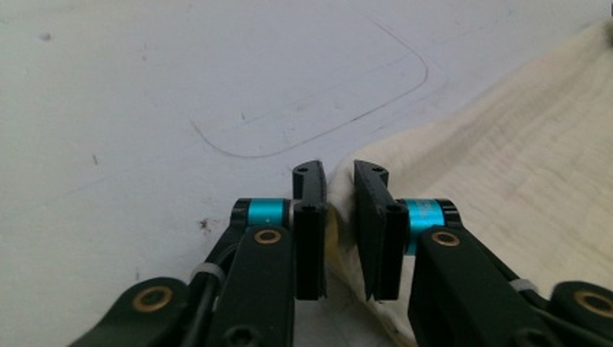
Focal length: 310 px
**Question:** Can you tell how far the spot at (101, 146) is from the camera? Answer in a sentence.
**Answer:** Looking through the camera, the spot at (101, 146) is about 5.3 in away.

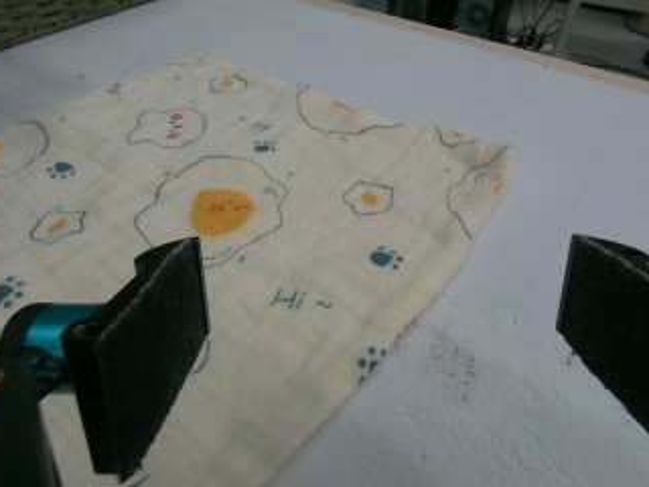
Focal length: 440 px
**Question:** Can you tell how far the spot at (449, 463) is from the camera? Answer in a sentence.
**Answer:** Looking through the camera, the spot at (449, 463) is about 5.9 in away.

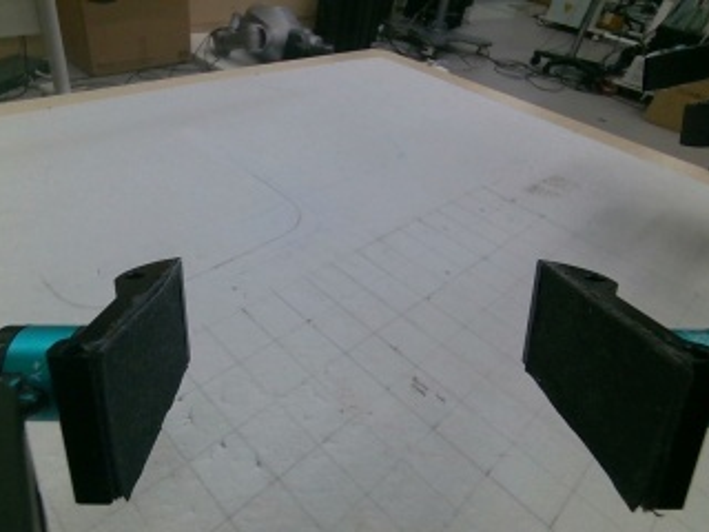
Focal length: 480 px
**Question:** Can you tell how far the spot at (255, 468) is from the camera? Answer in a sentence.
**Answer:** Looking through the camera, the spot at (255, 468) is about 6.4 in away.

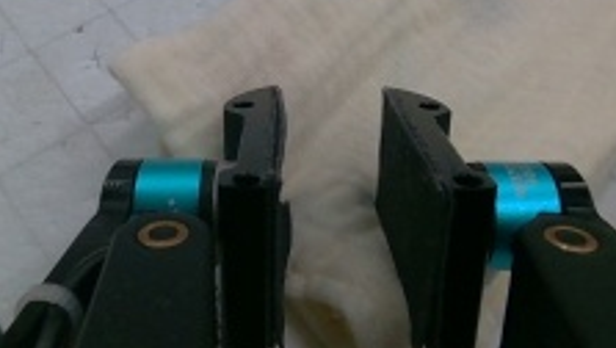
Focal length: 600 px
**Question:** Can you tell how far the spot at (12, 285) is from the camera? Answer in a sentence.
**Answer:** Looking through the camera, the spot at (12, 285) is about 4.1 in away.

